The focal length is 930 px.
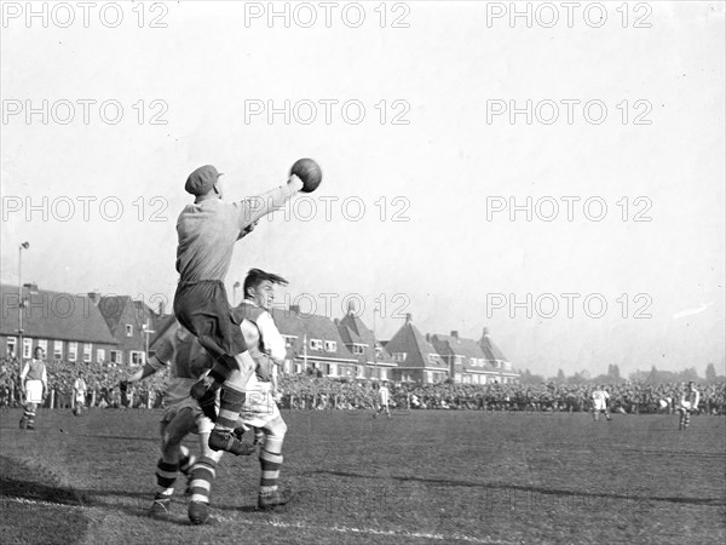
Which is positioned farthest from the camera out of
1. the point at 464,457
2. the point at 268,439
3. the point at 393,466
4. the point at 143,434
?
the point at 143,434

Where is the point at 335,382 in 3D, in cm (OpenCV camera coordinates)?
(-196, 787, 6712)

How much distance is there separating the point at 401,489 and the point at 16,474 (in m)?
4.28

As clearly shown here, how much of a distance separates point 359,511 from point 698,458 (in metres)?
10.7

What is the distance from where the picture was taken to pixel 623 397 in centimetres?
6162

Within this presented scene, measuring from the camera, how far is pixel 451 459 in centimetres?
1488

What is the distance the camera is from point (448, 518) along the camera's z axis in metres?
7.70

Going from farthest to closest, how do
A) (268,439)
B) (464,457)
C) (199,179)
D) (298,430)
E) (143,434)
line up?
(298,430)
(143,434)
(464,457)
(268,439)
(199,179)

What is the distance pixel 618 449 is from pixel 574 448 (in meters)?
0.93

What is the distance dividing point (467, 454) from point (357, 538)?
9.93 m

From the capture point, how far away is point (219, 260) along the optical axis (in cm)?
649

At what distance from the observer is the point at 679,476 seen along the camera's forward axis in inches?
498

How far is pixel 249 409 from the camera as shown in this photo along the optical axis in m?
8.10

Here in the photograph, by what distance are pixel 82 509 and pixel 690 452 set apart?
47.3 ft

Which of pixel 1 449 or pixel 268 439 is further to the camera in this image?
pixel 1 449

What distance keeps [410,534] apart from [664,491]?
190 inches

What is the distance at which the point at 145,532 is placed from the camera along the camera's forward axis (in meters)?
6.49

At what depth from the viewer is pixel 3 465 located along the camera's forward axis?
1143 cm

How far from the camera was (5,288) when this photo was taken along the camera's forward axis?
75875mm

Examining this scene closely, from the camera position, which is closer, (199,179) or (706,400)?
(199,179)

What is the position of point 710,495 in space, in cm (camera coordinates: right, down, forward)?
(377, 242, 1012)

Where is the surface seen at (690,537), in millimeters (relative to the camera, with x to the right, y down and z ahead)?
(2502, 2021, 7141)

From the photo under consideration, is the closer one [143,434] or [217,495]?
[217,495]
